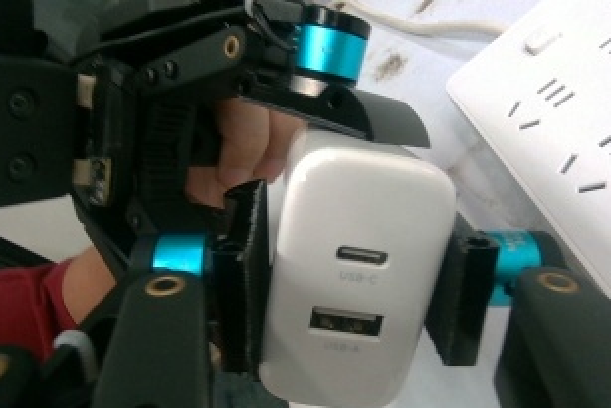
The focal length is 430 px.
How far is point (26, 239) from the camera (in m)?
1.477
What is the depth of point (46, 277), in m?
0.421
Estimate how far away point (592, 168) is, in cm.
14.1
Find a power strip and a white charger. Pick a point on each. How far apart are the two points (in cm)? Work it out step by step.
Power strip: pixel (588, 94), depth ~ 15.7 cm
White charger: pixel (369, 205), depth ~ 8.5 cm
Offset in the image plane ~ 10.2 cm
Depth offset = 15.7 - 8.5 = 7.2 cm
Straight-line distance = sqrt(offset in the image plane**2 + depth offset**2) = sqrt(10.2**2 + 7.2**2) = 12.5 cm
